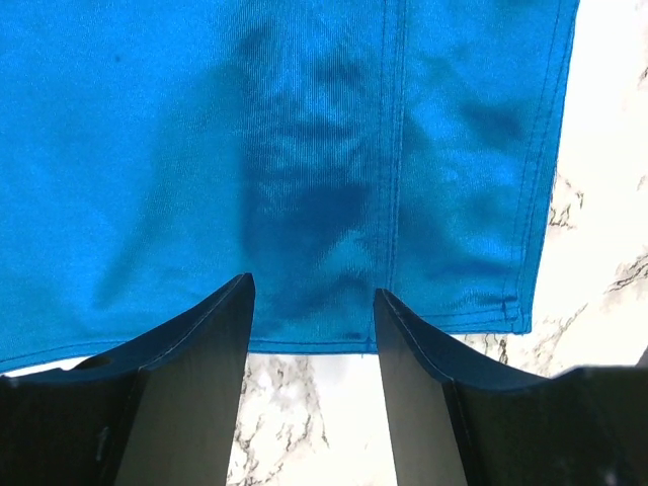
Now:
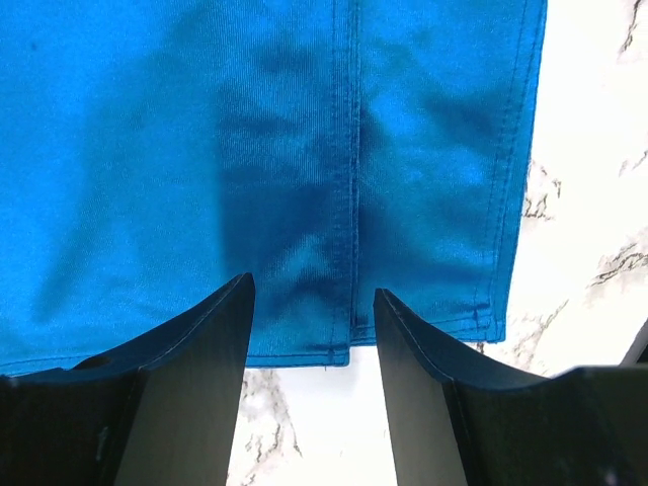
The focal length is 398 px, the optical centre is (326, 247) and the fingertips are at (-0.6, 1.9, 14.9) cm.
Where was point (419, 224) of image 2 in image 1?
[453, 220]
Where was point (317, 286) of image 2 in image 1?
[358, 277]
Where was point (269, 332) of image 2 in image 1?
[311, 320]
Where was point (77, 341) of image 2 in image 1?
[133, 326]
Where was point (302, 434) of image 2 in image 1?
[330, 425]
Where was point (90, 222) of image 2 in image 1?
[153, 215]
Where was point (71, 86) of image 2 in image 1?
[147, 93]
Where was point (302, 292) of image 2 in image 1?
[343, 283]
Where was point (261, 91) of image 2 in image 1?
[315, 99]
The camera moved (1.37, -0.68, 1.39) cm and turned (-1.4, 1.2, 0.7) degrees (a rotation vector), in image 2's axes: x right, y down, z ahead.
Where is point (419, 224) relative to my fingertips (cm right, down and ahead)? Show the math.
Same point in image 1: (453, 220)
Lens distortion: small
Without the rotation = (453, 220) rotated by (1.4, -1.2, -0.7) degrees = (444, 209)
Parallax in x = 444 - 419 = 25 px
Pixels from centre = 444 - 326 = 118 px
Depth = (focal length × move right - pixels from centre × move ahead) / parallax = (398 × 1.37 - 118 × 1.39) / 25 = (545.26 - 164.02) / 25 = 381.24 / 25 = 15.2 cm
Right of the camera = (x - centre x) × depth / focal length = (419 - 326) × 15.2 / 398 = 3.6 cm
Down from the camera = (y - centre y) × depth / focal length = (224 - 247) × 15.2 / 398 = -0.9 cm
Offset = (right, down, depth) - fingertips = (3.6, -0.9, 15.2) - (-0.6, 1.9, 14.9) = (4.2, -2.8, 0.3) cm
Between the fingers? no
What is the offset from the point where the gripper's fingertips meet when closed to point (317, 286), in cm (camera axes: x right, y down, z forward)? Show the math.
Same point in image 1: (358, 277)
Lens distortion: small
Without the rotation = (358, 277) rotated by (1.4, -1.2, -0.7) degrees = (350, 267)
Parallax in x = 350 - 317 = 33 px
Pixels from centre = 350 - 326 = 24 px
Depth = (focal length × move right - pixels from centre × move ahead) / parallax = (398 × 1.37 - 24 × 1.39) / 33 = (545.26 - 33.36) / 33 = 511.9 / 33 = 15.5 cm
Right of the camera = (x - centre x) × depth / focal length = (317 - 326) × 15.5 / 398 = -0.4 cm
Down from the camera = (y - centre y) × depth / focal length = (286 - 247) × 15.5 / 398 = 1.5 cm
Offset = (right, down, depth) - fingertips = (-0.4, 1.5, 15.5) - (-0.6, 1.9, 14.9) = (0.2, -0.4, 0.6) cm
Between the fingers? maybe
